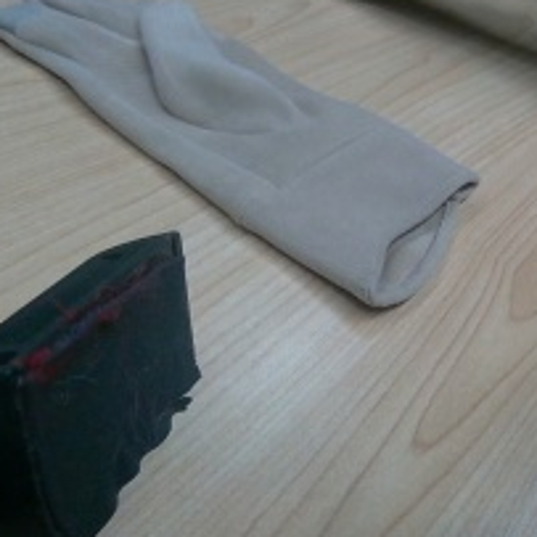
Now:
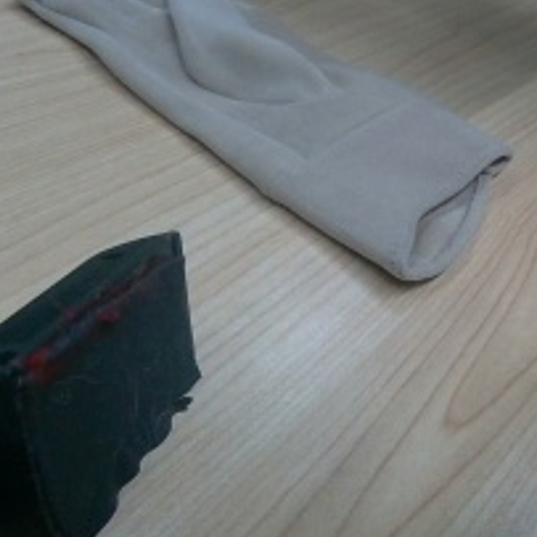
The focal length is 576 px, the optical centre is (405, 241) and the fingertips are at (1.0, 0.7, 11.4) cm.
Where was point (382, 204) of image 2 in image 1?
[353, 231]
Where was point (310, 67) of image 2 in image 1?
[282, 96]
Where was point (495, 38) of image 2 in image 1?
[464, 64]
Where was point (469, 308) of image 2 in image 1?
[436, 331]
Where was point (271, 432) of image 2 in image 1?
[244, 458]
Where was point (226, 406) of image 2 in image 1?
[200, 433]
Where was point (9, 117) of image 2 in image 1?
out of view
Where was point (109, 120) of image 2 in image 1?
[83, 151]
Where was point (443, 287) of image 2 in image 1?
[411, 311]
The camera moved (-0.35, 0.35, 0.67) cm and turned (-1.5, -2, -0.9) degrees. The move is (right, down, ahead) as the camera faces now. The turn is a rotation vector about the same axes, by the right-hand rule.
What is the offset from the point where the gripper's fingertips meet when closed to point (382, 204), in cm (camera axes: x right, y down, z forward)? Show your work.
In image 1: (353, 231)
Lens distortion: small
With the camera's turn undone = (353, 231) rotated by (1.5, 2, 0.9) degrees = (373, 215)
Disparity in y = 215 - 204 = 11 px
Pixels from centre = 215 - 241 = -26 px
Depth = (focal length · move down - pixels from centre · move ahead) / disparity = (576 · 0.35 - (-26) · 0.67) / 11 = (201.6 - (-17.42)) / 11 = 219.02 / 11 = 19.9 cm
Right of the camera = (x - centre x) · depth / focal length = (382 - 405) · 19.9 / 576 = -0.8 cm
Down from the camera = (y - centre y) · depth / focal length = (204 - 241) · 19.9 / 576 = -1.3 cm
From the fingertips = (right, down, depth) - fingertips = (-0.8, -1.3, 19.9) - (1.0, 0.7, 11.4) = (-1.8, -2.0, 8.5) cm
Would closing now pinch that exact spot? no
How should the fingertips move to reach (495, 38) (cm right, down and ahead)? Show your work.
In image 1: (464, 64)
Lens distortion: small
With the camera's turn undone = (464, 64) rotated by (1.5, 2, 0.9) degrees = (488, 48)
Disparity in y = 48 - 38 = 10 px
Pixels from centre = 48 - 241 = -193 px
Depth = (focal length · move down - pixels from centre · move ahead) / disparity = (576 · 0.35 - (-193) · 0.67) / 10 = (201.6 - (-129.31)) / 10 = 330.91 / 10 = 33.1 cm
Right of the camera = (x - centre x) · depth / focal length = (495 - 405) · 33.1 / 576 = 5.2 cm
Down from the camera = (y - centre y) · depth / focal length = (38 - 241) · 33.1 / 576 = -11.7 cm
From the fingertips = (right, down, depth) - fingertips = (5.2, -11.7, 33.1) - (1.0, 0.7, 11.4) = (4.2, -12.4, 21.7) cm
Would closing now pinch that exact spot? no
